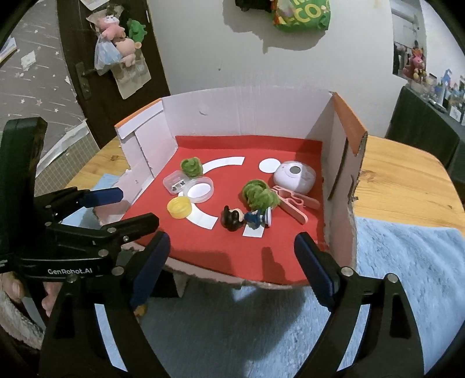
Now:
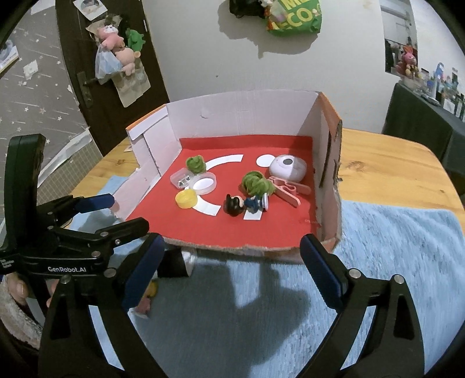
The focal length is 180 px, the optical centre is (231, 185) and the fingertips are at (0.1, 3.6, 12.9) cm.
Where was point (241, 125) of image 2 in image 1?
[243, 124]
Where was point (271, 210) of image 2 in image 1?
[274, 225]
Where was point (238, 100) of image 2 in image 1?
[240, 96]
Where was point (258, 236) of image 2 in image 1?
[259, 256]
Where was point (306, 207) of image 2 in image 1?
[314, 224]
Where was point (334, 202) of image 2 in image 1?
[348, 225]
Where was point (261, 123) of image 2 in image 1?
[266, 123]
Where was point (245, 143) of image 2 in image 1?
[247, 145]
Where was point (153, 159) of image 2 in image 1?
[145, 159]
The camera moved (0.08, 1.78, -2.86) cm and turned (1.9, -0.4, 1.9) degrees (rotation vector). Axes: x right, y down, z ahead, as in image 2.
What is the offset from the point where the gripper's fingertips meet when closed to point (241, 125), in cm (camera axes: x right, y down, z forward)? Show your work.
In image 1: (243, 124)
Lens distortion: small
With the camera's turn undone = (243, 124) rotated by (-1.9, 0.4, -1.9) degrees = (242, 130)
Parallax in y = 130 - 125 = 5 px, too small to triangulate
Estimated depth ~ 29.9 cm
Right of the camera ~ 1.7 cm
Down from the camera ~ -10.5 cm
From the fingertips = (right, down, depth) - fingertips = (1.7, -10.5, 29.9) - (0.1, 3.6, 12.9) = (1.6, -14.1, 17.0) cm
Would the fingertips close on that exact spot? no
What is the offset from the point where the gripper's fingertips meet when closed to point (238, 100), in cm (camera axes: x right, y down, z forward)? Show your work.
In image 1: (240, 96)
Lens distortion: small
With the camera's turn undone = (240, 96) rotated by (-1.9, 0.4, -1.9) degrees = (238, 103)
Parallax in y = 103 - 100 = 3 px, too small to triangulate
Estimated depth ~ 27.1 cm
Right of the camera ~ 1.2 cm
Down from the camera ~ -14.0 cm
From the fingertips = (right, down, depth) - fingertips = (1.2, -14.0, 27.1) - (0.1, 3.6, 12.9) = (1.1, -17.6, 14.2) cm
Would the fingertips close on that exact spot? no
